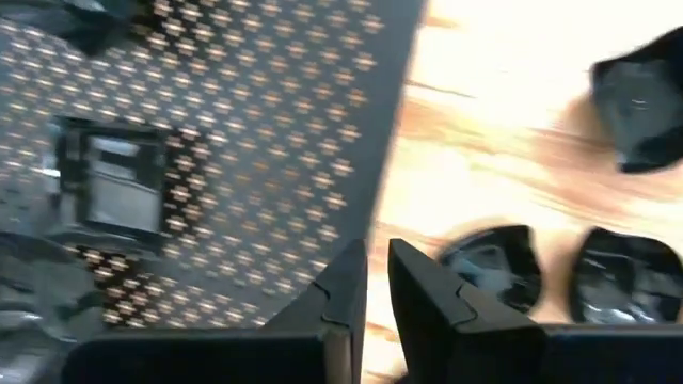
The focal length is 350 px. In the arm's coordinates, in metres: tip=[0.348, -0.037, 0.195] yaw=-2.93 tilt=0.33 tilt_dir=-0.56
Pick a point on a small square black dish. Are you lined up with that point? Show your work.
Small square black dish: at (105, 161)
Going straight down, the gripper lands at: (416, 184)
Offset right in the image ≈ -0.154 m
Offset up in the image ≈ 0.026 m
Image right, in the arm's axes = (cos(yaw), sin(yaw)) = (cos(-2.93), sin(-2.93)) = (-0.978, -0.210)
Image up, in the arm's axes = (-sin(yaw), cos(yaw)) = (0.210, -0.978)
Move = offset right × image right + offset up × image up = -0.154 × (-0.978, -0.210) + 0.026 × (0.210, -0.978) = (0.156, 0.007) m
New position = tip + move = (0.348, -0.037) + (0.156, 0.007) = (0.504, -0.030) m
Length of the move = √(0.156² + 0.007²) = 0.156 m
Lined up (within 0.02 m)? 0.156 ≥ 0.02, so no
